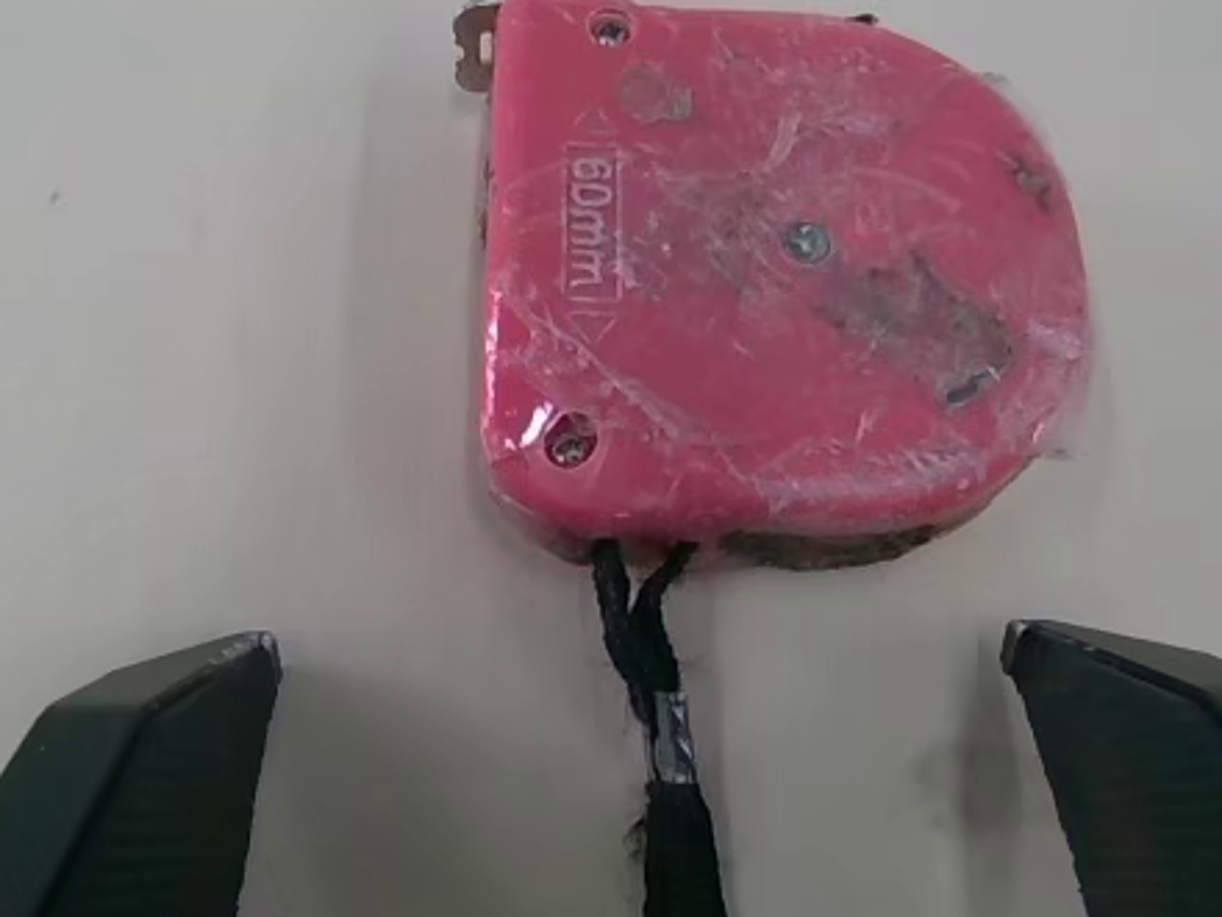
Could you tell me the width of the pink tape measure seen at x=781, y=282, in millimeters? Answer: around 58 millimeters
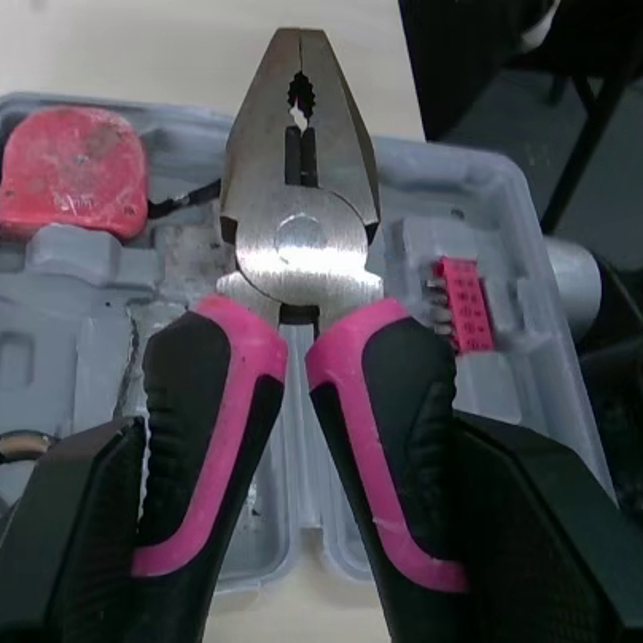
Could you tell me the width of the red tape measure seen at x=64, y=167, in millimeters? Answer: around 58 millimeters
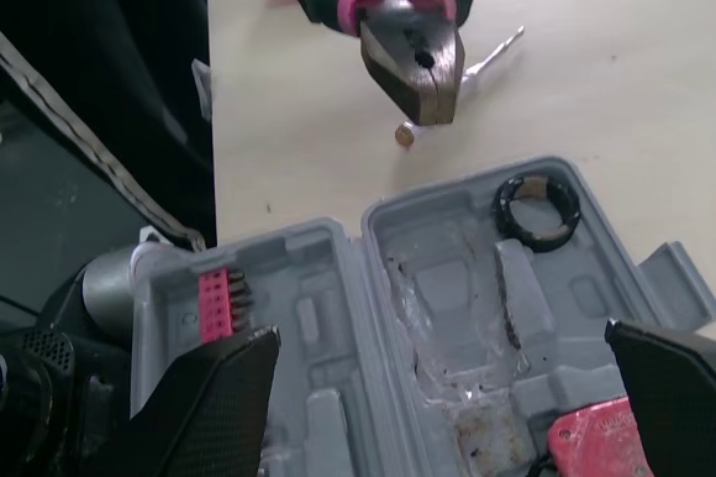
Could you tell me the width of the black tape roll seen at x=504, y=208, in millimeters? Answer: around 46 millimeters
